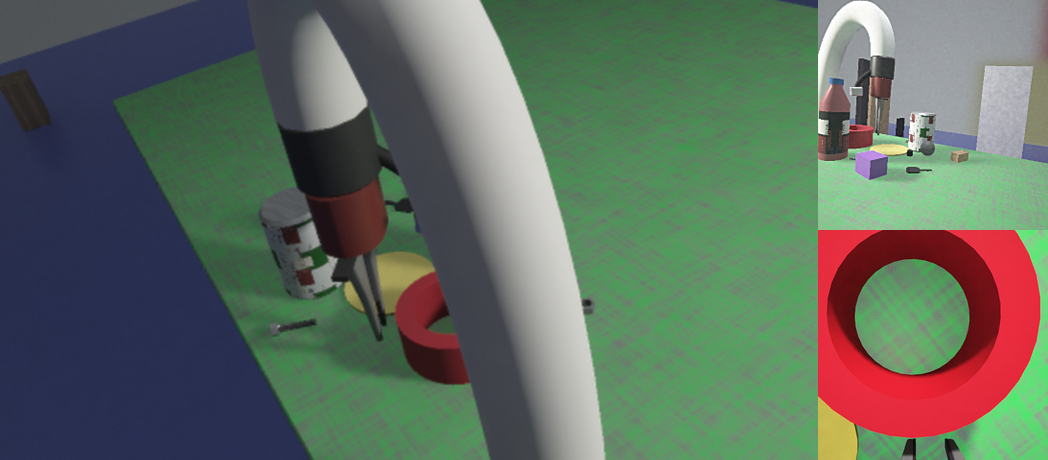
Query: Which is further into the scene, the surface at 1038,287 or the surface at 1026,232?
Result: The surface at 1026,232 is the farther one.
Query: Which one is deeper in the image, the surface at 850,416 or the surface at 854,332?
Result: The surface at 854,332 is further.
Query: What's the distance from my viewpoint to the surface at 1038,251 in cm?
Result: Maybe 14.4 centimetres.
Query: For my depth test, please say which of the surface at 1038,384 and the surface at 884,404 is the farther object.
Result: The surface at 1038,384 sits farther back.
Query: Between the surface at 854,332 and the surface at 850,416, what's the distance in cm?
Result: 5.6 centimetres or so.
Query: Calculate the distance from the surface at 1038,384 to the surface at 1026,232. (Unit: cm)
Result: About 10.3 centimetres.
